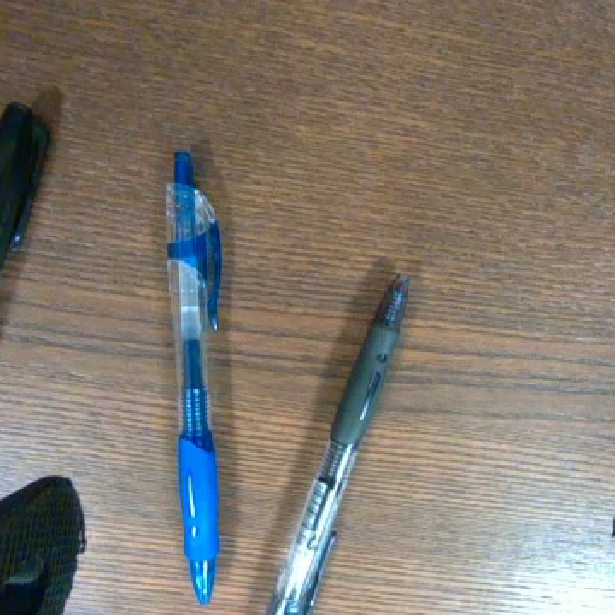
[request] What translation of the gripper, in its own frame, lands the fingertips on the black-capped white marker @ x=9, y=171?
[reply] 10.2 centimetres to the left; 3.7 centimetres up; 9.1 centimetres forward.
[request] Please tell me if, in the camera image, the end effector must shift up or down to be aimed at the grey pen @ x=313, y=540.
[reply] Down.
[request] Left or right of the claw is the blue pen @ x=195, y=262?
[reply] Left.
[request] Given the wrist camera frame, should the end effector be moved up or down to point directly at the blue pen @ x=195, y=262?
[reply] Up.
